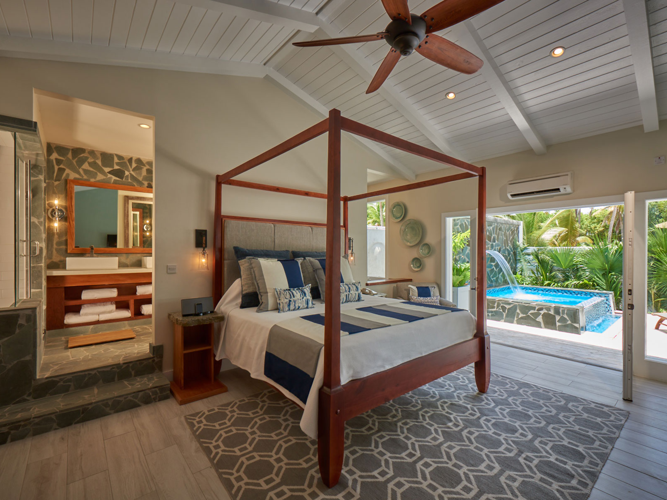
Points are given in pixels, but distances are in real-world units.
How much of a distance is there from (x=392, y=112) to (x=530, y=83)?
66.4 inches

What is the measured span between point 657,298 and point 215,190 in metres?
5.04

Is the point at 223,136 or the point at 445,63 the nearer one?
the point at 445,63

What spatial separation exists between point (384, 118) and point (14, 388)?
15.9 ft

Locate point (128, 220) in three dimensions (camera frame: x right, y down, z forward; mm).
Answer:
(-3134, -458, 5169)

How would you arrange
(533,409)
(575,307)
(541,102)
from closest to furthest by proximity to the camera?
(533,409) < (541,102) < (575,307)

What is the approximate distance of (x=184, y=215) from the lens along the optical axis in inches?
141

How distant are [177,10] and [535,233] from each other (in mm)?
9422

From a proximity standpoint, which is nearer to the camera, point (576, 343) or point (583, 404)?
point (583, 404)

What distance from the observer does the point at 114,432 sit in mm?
2520

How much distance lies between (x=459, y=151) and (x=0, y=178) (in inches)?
209

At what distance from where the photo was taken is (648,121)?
3.43m

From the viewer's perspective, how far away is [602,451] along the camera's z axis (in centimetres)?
222

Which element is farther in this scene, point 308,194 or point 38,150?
point 308,194

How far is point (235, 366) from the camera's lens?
3951 mm

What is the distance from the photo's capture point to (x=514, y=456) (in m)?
2.17

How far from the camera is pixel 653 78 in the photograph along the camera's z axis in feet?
9.99

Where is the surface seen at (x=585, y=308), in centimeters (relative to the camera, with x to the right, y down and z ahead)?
(432, 101, 562)

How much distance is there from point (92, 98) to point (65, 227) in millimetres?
2438

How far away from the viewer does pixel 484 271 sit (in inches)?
122

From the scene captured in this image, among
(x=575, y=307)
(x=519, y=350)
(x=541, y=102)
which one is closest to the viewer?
(x=541, y=102)

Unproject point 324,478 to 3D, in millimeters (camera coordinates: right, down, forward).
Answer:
(-52, 1323, 1936)

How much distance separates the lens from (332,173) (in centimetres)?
204
